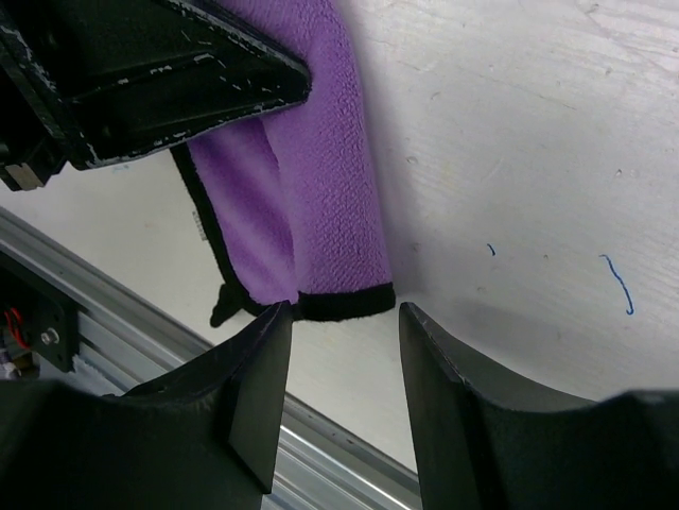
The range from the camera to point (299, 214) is 0.159 metres.
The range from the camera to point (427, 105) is 0.158 metres.
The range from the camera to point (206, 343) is 0.266 metres.
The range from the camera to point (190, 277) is 0.251 metres.
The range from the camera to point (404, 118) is 0.163 metres.
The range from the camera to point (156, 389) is 0.072 metres.
